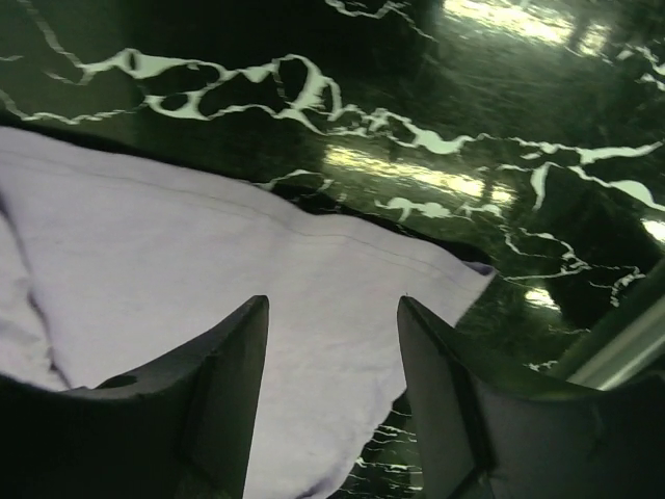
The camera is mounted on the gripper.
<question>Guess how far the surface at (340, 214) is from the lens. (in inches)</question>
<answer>about 7.7 inches</answer>
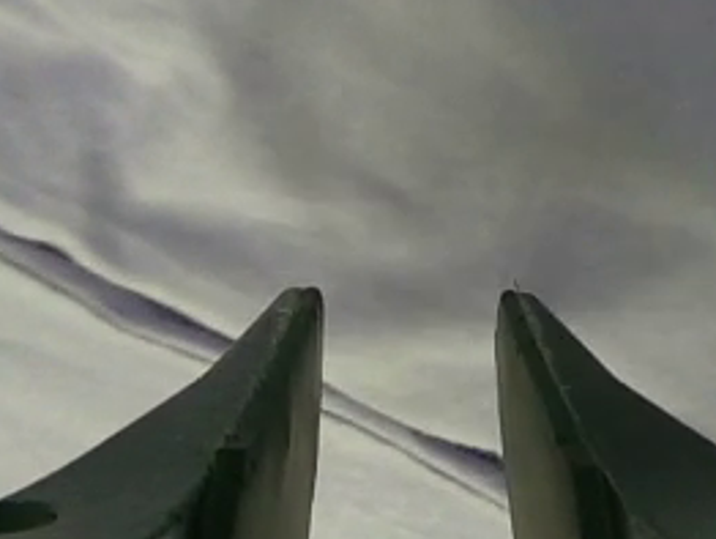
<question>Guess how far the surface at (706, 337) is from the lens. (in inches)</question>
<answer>about 6.3 inches</answer>
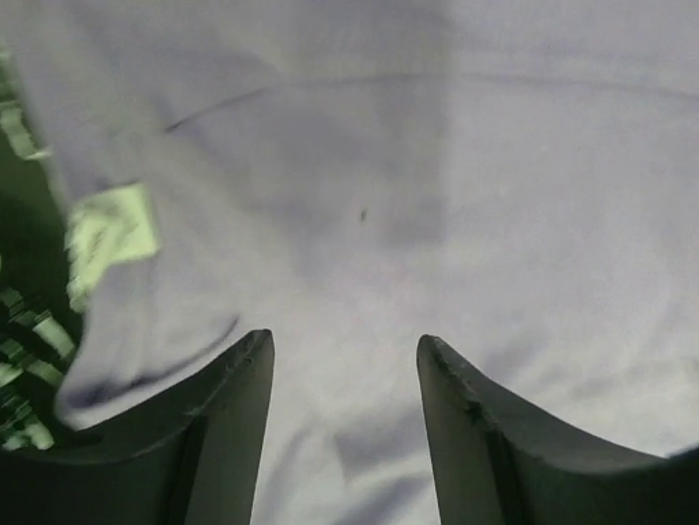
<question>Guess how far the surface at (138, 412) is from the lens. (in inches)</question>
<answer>about 3.4 inches</answer>
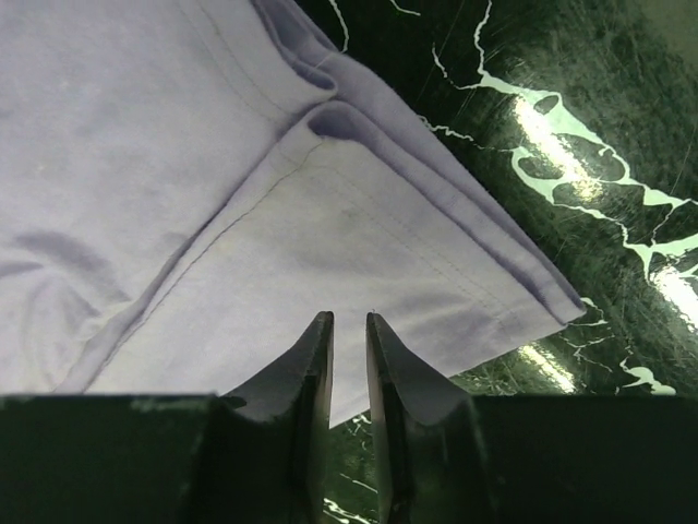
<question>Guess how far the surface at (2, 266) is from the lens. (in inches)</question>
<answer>about 8.4 inches</answer>
